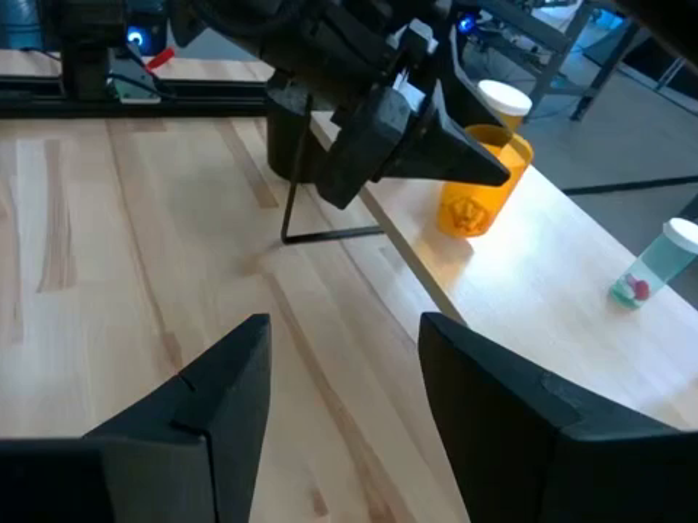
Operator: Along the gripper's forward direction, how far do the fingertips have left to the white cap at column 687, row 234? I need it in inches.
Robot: 6.9 inches more.
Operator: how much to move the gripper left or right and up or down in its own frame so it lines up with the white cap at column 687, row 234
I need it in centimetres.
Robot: It's 21.7 centimetres to the right and 3.0 centimetres down in the gripper's frame.
